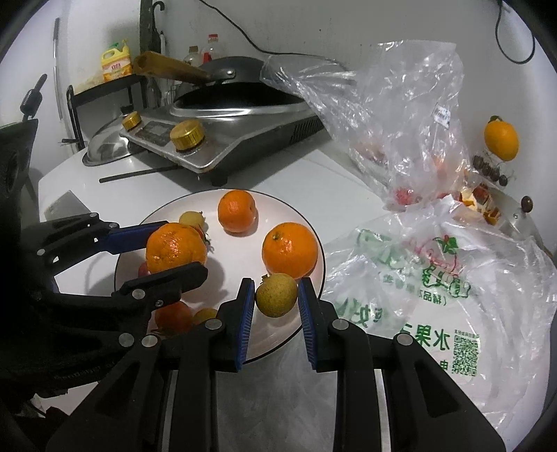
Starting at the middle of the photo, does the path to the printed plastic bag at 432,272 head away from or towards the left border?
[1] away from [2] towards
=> [1]
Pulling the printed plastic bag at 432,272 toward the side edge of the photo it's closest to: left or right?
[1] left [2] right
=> [2]
